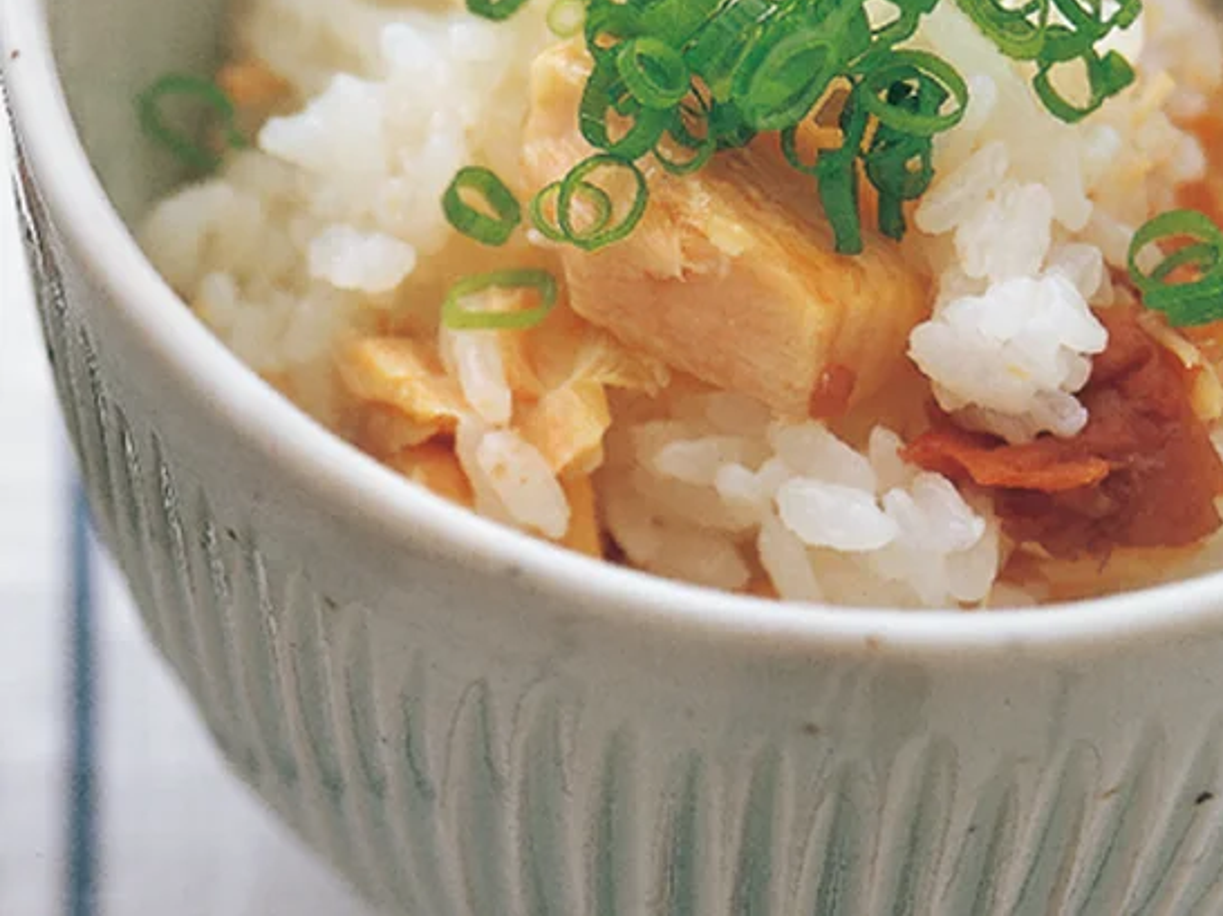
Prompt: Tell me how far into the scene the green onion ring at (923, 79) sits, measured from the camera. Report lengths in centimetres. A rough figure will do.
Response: Roughly 24cm from the viewpoint.

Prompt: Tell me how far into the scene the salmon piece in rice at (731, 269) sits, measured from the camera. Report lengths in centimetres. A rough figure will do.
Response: Roughly 23cm from the viewpoint.

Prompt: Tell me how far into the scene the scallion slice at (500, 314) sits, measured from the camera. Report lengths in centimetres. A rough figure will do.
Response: Roughly 24cm from the viewpoint.

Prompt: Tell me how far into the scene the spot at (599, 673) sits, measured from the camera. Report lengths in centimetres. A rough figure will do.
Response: Roughly 20cm from the viewpoint.

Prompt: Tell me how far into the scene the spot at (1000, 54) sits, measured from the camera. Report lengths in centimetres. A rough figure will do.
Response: Roughly 25cm from the viewpoint.

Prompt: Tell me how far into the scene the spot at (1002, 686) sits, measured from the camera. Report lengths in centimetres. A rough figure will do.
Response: Roughly 19cm from the viewpoint.

